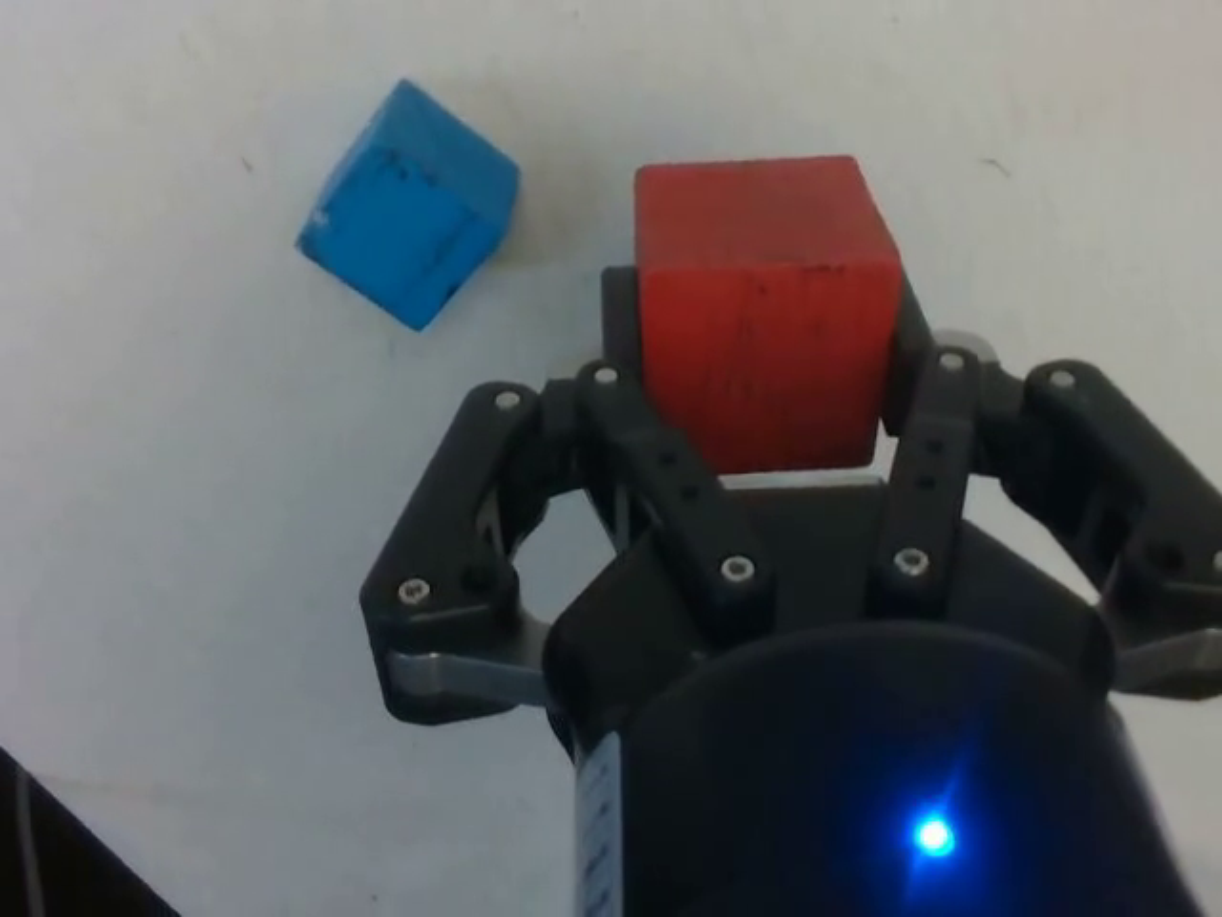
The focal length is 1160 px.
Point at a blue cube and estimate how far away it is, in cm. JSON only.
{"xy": [411, 203], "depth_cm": 36.0}
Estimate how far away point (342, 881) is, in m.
0.684
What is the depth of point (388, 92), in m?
0.391
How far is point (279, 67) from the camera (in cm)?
38.6
